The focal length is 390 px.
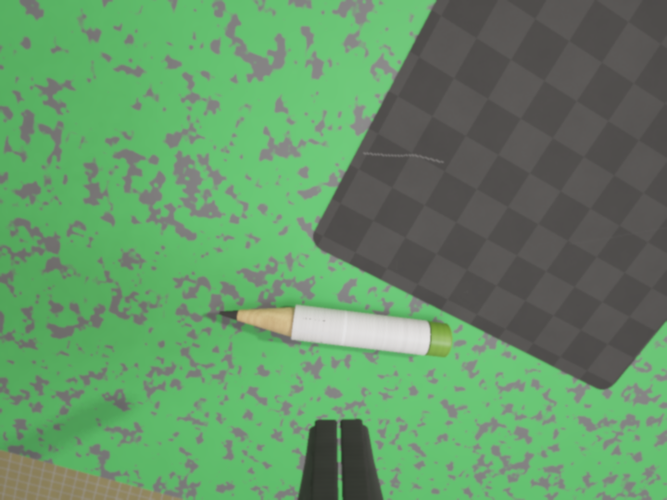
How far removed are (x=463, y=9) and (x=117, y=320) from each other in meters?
0.24

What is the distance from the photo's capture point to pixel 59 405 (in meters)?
0.23

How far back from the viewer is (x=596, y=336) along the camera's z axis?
22.8cm

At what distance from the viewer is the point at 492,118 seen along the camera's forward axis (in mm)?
194

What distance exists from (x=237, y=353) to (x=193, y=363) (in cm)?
2.7

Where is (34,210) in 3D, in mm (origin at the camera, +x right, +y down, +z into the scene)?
(-156, -21, 203)

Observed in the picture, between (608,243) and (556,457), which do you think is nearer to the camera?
(608,243)

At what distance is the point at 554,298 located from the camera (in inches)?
8.70

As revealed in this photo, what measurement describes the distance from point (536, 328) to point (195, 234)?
20.0 centimetres

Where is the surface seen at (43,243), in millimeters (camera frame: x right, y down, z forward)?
(-155, -4, 208)

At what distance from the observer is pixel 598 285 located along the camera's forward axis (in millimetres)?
219

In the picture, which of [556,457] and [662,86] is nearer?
[662,86]

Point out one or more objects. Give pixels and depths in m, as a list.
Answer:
- marker (352, 329): 0.205 m

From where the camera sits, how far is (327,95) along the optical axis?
190mm

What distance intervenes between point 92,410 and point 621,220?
323mm

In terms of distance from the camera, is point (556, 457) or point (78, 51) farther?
point (556, 457)

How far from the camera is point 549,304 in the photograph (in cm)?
22.2

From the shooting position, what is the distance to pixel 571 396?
0.785 ft
